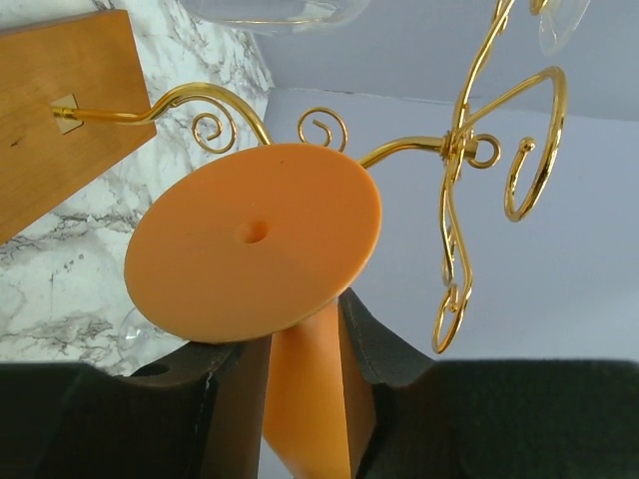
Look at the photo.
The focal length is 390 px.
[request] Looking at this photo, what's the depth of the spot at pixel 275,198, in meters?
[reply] 0.123 meters
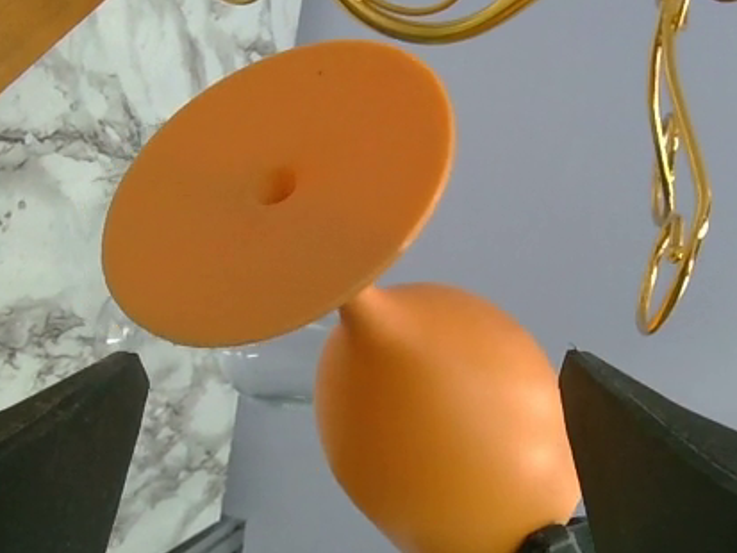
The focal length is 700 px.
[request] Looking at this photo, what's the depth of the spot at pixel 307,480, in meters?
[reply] 0.773 meters
